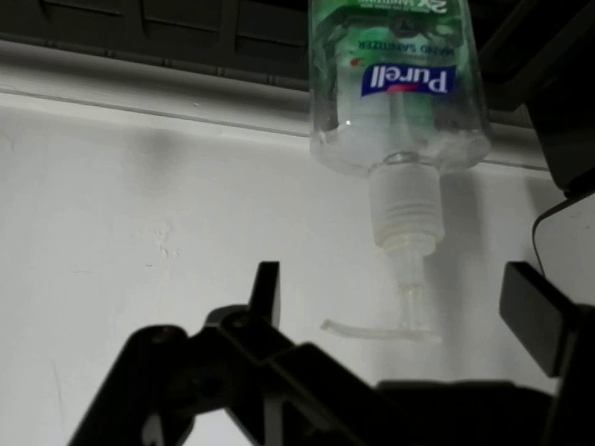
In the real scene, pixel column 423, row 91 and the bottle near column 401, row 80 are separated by 0.01 m, point to point.
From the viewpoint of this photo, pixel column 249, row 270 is 0.34 m away.
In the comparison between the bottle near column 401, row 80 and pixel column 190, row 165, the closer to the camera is the bottle near column 401, row 80.
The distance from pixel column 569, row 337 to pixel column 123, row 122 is 0.34 m.
